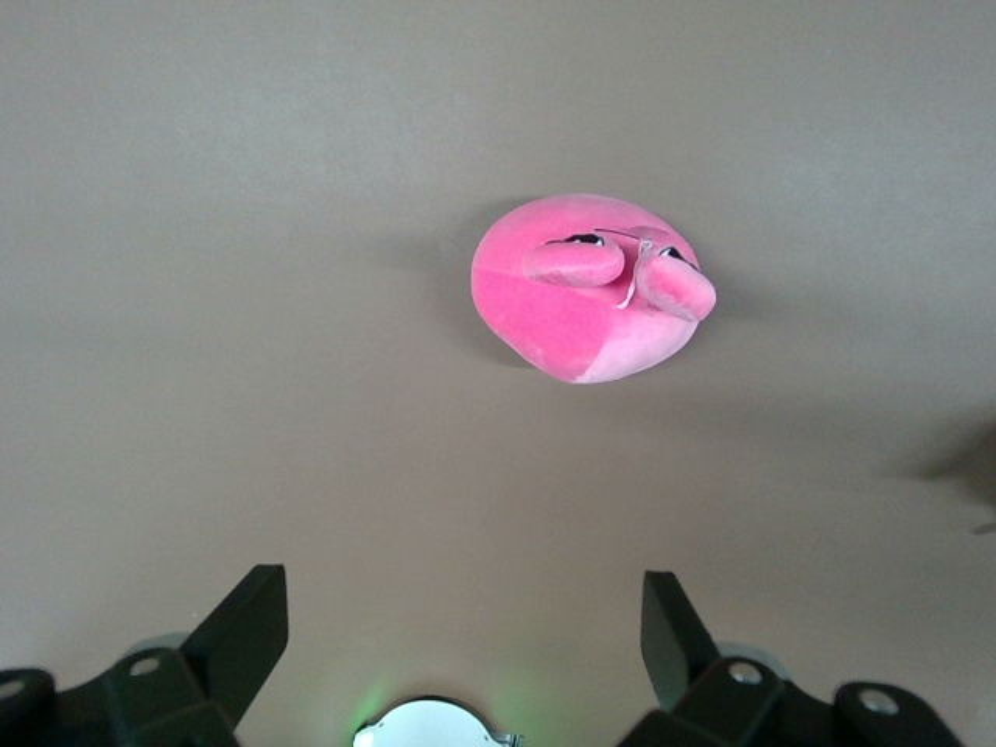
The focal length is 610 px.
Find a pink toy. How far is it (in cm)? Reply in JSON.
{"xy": [593, 288], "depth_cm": 39.0}
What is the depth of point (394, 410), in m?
0.586
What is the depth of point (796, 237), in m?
0.522
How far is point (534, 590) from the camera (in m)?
0.632
